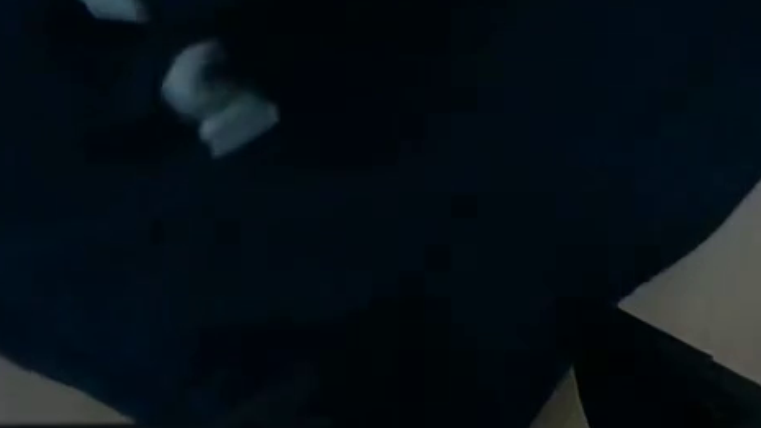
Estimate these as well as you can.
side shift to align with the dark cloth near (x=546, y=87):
right by 0.9 cm
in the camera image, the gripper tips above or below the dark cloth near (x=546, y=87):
below
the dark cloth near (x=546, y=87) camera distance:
11.2 cm
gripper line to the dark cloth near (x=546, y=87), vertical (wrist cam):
up by 4.5 cm
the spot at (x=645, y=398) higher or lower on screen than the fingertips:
lower
